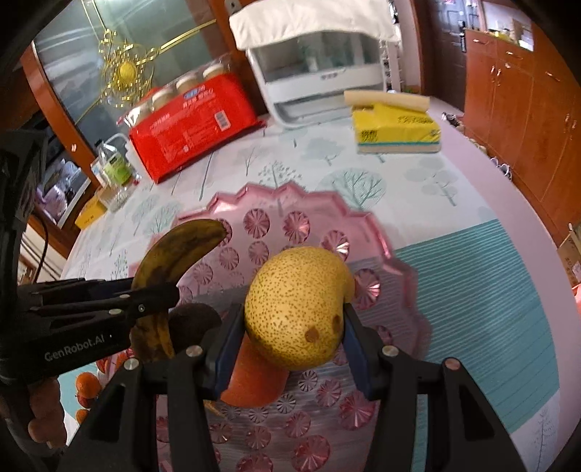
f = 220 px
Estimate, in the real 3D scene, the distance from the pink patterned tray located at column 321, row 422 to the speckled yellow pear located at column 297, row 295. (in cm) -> 10.0cm.
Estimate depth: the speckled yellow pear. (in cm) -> 9.7cm.
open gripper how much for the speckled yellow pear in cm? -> 4.9cm.
